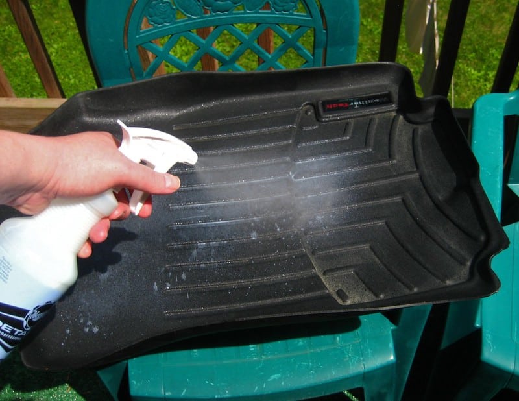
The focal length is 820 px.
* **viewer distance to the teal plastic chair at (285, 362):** 113.6 centimeters
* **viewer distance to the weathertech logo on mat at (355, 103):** 123.4 centimeters
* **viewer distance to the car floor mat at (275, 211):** 116.3 centimeters
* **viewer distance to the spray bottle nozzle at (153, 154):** 103.9 centimeters
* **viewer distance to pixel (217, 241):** 113.9 centimeters
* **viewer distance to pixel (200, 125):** 123.6 centimeters
